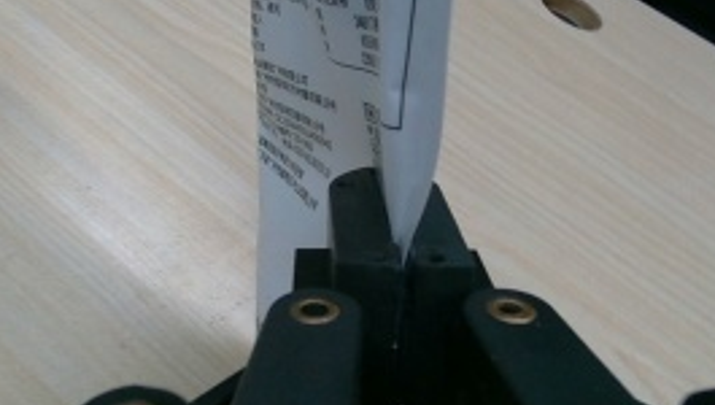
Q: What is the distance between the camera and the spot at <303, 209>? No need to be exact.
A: 14 centimeters
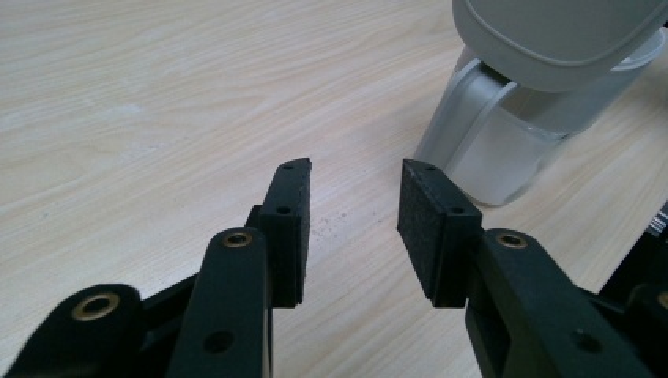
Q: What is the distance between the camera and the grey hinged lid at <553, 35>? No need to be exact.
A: 12 centimeters
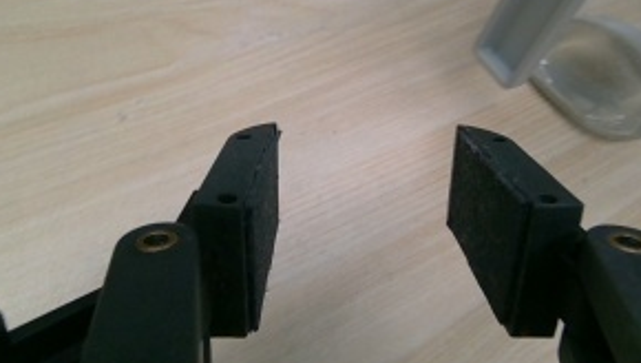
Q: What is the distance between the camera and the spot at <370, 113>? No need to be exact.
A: 17 centimeters
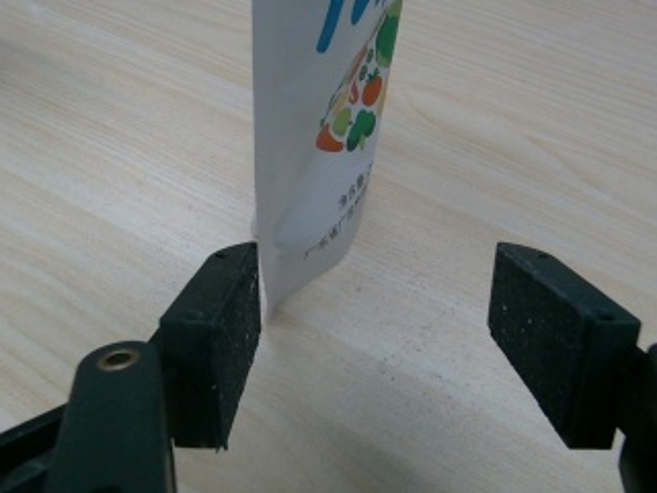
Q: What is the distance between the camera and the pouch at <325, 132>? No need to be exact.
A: 13 centimeters
